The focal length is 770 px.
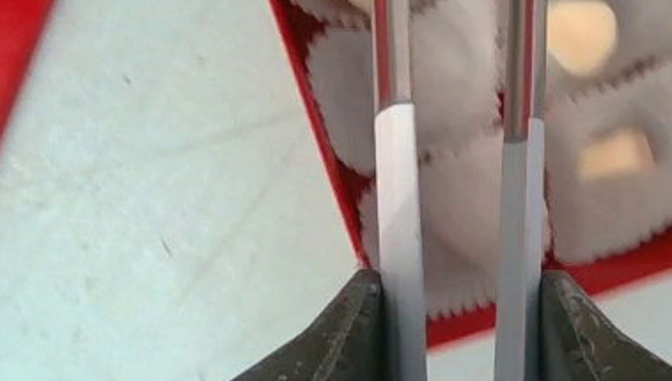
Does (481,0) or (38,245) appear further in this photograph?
(38,245)

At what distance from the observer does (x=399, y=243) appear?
12.9 centimetres

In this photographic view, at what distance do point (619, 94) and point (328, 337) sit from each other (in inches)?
9.76

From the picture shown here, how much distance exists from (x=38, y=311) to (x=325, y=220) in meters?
0.136

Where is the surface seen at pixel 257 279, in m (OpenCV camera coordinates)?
(-0.034, 0.041, 0.361)

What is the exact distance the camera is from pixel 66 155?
357 millimetres

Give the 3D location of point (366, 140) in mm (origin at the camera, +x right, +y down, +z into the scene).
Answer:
(14, -21, 333)

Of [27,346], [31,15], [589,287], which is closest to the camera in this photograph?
[589,287]

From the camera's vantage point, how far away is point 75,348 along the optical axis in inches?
14.70

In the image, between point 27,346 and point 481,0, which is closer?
point 481,0

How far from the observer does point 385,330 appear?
12.2 cm

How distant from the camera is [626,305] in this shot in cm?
35.0

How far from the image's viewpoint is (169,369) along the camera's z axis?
0.372m

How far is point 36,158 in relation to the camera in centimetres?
35.8

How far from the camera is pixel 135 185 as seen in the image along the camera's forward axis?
0.357m

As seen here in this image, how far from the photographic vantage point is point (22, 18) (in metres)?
0.345

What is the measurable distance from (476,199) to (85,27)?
0.596 ft

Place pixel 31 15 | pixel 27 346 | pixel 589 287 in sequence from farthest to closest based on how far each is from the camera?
1. pixel 27 346
2. pixel 31 15
3. pixel 589 287

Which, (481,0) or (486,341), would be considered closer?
(481,0)

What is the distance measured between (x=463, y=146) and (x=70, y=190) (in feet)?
0.572

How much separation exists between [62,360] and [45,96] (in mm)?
121

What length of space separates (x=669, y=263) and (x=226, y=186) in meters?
0.195

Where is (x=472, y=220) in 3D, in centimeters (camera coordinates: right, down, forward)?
(6.1, 1.3, 33.1)
